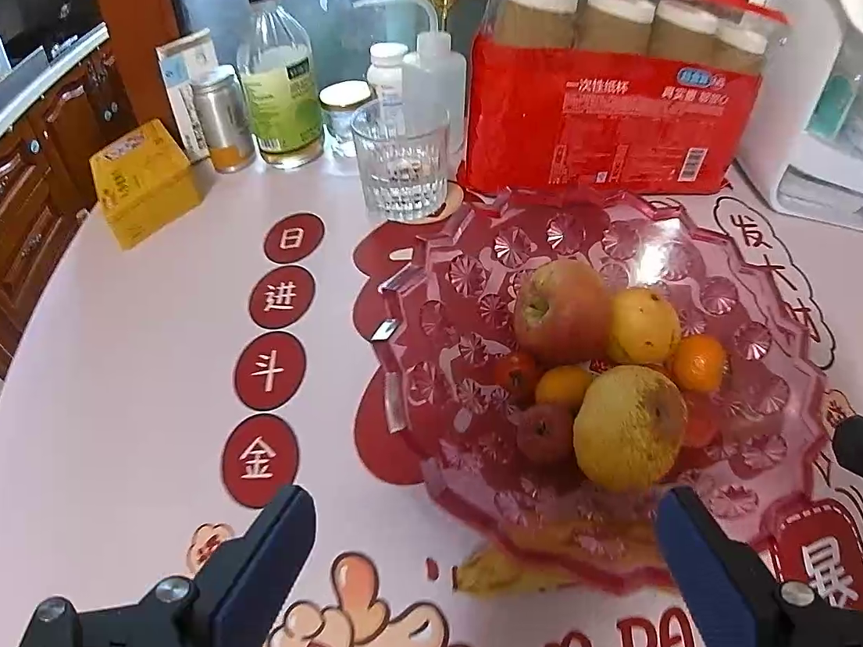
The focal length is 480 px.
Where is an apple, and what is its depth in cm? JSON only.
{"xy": [562, 312], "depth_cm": 27.8}
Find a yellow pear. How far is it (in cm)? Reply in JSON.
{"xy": [632, 418], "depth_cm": 23.2}
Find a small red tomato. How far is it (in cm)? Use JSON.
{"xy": [515, 372], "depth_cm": 28.4}
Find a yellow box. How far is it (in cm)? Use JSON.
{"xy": [141, 175], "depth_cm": 36.9}
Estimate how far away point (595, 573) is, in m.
0.190
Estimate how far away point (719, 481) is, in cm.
25.1
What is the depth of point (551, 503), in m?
0.247
